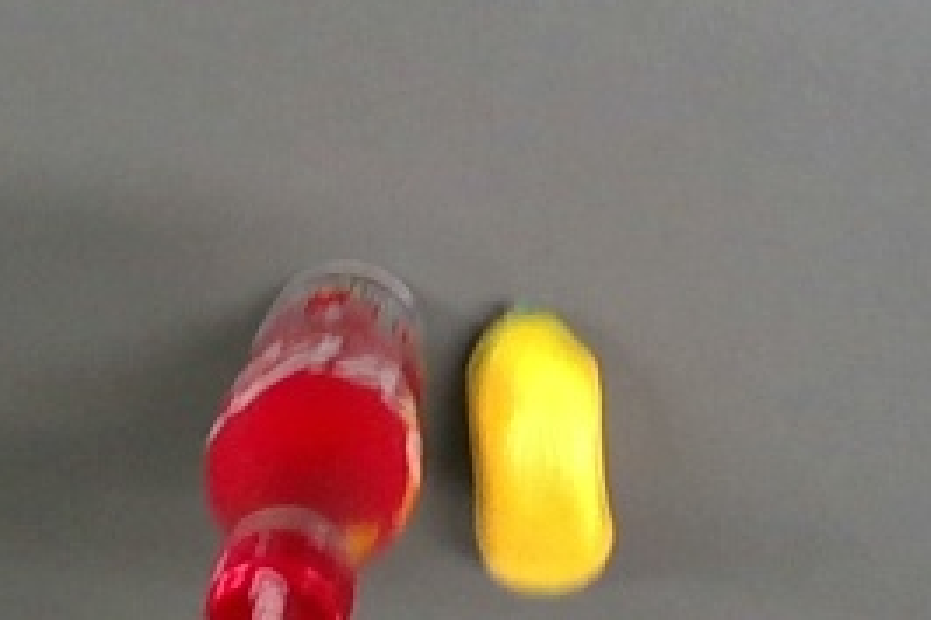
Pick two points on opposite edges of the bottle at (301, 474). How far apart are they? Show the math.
True size: about 4.8 cm
Opposite edges: (208, 474), (418, 474)
Size in pixels = 418 - 208 = 210 px
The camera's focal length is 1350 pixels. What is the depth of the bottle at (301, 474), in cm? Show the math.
Depth = focal length * true size / size in pixels = 1350 * 4.8 / 210 = 30.9 cm
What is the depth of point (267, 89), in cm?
39.2
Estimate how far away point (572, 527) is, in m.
0.380
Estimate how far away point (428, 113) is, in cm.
39.3
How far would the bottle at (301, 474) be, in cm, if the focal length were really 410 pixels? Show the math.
Depth = focal length * true size / size in pixels = 410 * 4.8 / 210 = 9.4 cm
